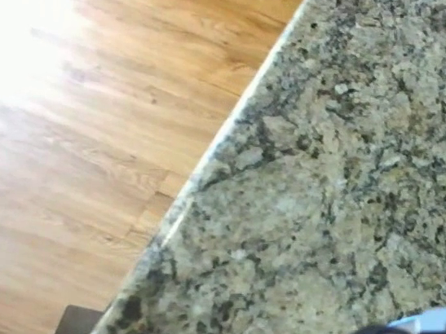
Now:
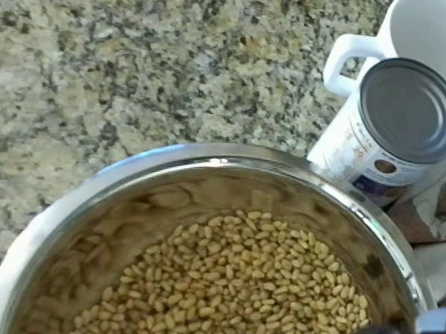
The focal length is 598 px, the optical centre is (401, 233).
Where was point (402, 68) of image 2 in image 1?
out of view
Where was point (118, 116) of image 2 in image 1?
[391, 256]
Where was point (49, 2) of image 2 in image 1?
[342, 126]
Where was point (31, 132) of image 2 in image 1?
[301, 267]
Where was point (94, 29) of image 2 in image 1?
[382, 157]
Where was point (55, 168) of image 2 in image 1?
[317, 311]
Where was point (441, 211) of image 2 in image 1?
out of view
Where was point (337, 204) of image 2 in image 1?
out of view
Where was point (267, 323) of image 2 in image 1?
out of view
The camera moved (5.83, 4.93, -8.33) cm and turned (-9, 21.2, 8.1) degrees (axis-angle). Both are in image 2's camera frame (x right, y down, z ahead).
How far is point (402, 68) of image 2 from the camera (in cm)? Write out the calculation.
Match in image 1: out of view, so can't triangulate
Depth by eye ≈ 38.6 cm
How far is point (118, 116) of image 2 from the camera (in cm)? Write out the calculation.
Match in image 1: (391, 256)
Lens distortion: small
With the camera's turn undone = (391, 256) rotated by (9, -21.2, -8.1) degrees = (154, 177)
Parallax in y = 177 − 116 = 61 px
Pixels from centre = 177 − 233 = -56 px
Depth = (focal length × move down − pixels from centre × move ahead) ÷ parallax = (598 × 4.93 − (-56) × (-8.33)) ÷ 61 = (2948.14 − 466.48) ÷ 61 = 2481.66 ÷ 61 = 40.7 cm
